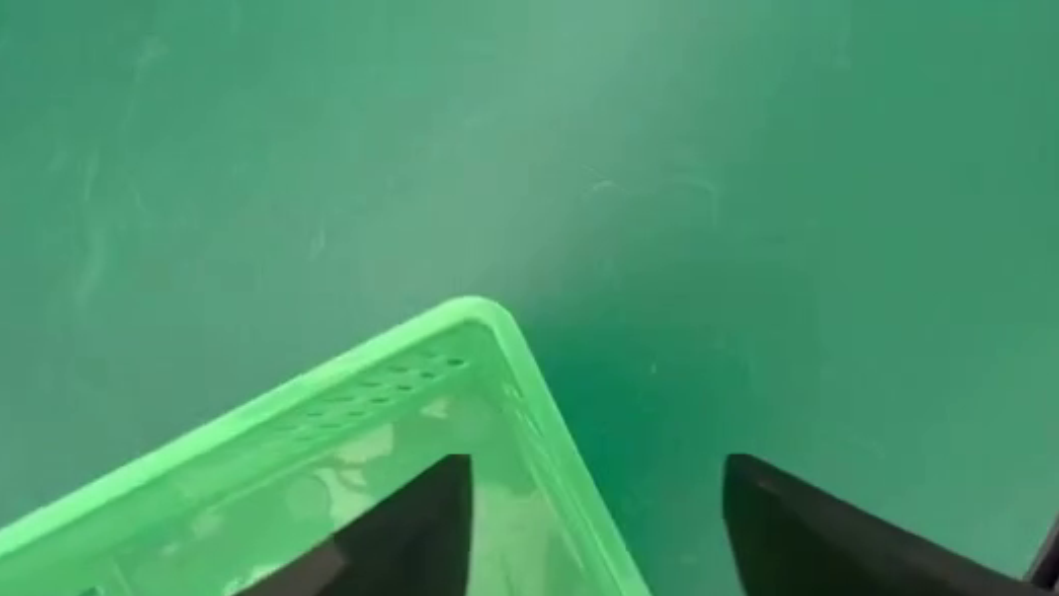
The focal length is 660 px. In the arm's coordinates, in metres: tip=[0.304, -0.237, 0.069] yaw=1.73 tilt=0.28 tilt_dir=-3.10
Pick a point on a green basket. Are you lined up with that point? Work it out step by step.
Green basket: at (185, 526)
Spot straight below the gripper: (560, 418)
Error right in the image ~ -0.109 m
Error up in the image ~ -0.031 m
Image right, in the arm's axes = (cos(yaw), sin(yaw)) = (cos(1.73), sin(1.73)) = (-0.159, 0.987)
Image up, in the arm's axes = (-sin(yaw), cos(yaw)) = (-0.987, -0.159)
Move = error right * image right + error up * image up = -0.109 * (-0.159, 0.987) + (-0.031) * (-0.987, -0.159) = (0.048, -0.103) m
New position = tip + move = (0.304, -0.237) + (0.048, -0.103) = (0.352, -0.340) m
Length of the move = sqrt(0.048**2 + (-0.103)**2) = 0.114 m
Lined up (within 0.02 m)? 0.114 >= 0.02, so no
